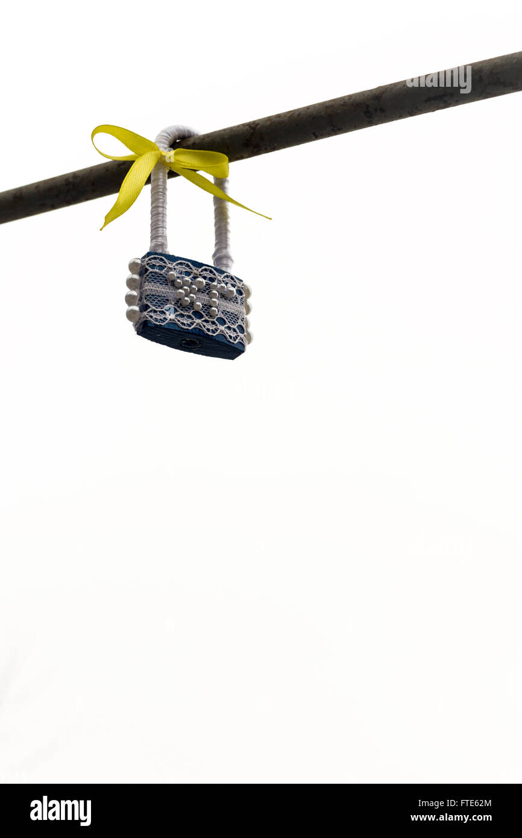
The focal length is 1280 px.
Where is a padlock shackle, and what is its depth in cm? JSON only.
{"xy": [161, 204], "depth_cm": 63.6}
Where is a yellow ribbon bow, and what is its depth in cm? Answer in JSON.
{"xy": [171, 160], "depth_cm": 64.0}
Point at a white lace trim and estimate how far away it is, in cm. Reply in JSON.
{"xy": [187, 316], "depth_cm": 60.0}
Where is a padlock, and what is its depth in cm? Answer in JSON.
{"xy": [188, 283], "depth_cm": 60.4}
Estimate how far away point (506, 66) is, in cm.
56.4
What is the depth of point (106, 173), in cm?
62.9
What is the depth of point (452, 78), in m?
0.570
